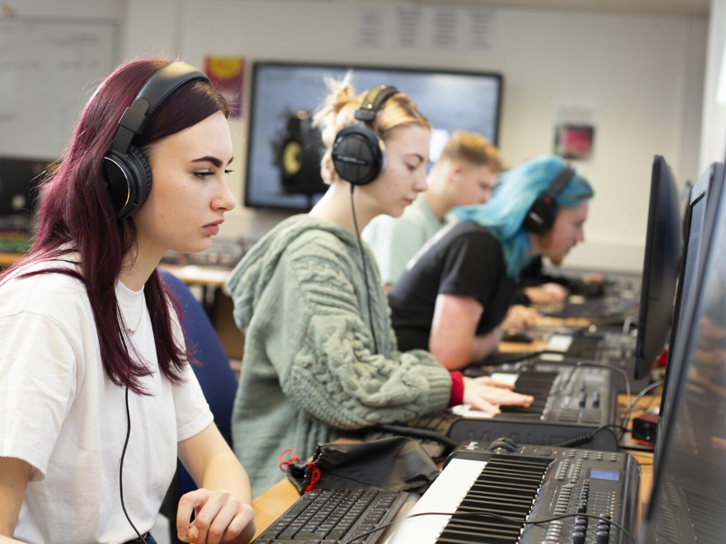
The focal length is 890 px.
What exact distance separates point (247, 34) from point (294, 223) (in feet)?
14.4

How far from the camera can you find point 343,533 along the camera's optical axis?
89cm

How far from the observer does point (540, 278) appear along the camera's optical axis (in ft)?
13.7

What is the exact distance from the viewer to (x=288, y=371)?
1449mm

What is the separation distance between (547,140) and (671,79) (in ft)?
2.55

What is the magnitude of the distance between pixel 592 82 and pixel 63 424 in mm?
4816

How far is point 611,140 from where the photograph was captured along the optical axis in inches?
207

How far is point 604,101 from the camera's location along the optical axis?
5.25 m

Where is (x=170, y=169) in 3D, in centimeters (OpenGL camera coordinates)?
(-22, 12, -101)

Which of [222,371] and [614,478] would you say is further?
[222,371]

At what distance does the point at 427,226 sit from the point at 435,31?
2.61 m

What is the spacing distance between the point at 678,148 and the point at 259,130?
2.51 m

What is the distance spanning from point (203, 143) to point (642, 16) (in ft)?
15.4

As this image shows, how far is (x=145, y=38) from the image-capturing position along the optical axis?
18.7 feet

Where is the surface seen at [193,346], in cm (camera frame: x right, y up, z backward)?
(-27, -12, -140)

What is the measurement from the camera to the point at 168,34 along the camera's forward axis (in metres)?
5.68

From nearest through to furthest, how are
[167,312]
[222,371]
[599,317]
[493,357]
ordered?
[167,312]
[222,371]
[493,357]
[599,317]

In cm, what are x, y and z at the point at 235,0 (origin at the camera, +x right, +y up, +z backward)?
(-81, 173, -567)

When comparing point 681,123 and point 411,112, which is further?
point 681,123

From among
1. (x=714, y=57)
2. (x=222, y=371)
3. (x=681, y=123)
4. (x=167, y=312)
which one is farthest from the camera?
(x=681, y=123)

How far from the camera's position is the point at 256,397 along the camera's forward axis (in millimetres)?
1561

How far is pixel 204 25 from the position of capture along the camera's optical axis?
570cm

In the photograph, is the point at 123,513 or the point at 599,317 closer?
the point at 123,513
